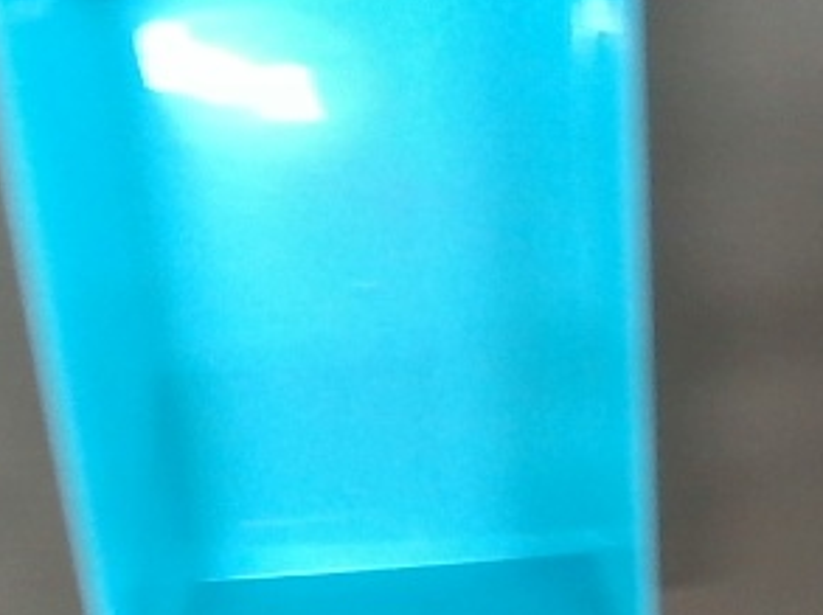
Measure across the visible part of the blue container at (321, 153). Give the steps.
Actual size ≈ 24.9 cm
Opposite edges: (30, 316), (647, 280)
Apparent size = √((647 − 30)² + (316 − 280)²) = 618 px
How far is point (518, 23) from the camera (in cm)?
50.5
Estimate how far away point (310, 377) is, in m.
0.547
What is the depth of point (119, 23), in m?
0.494
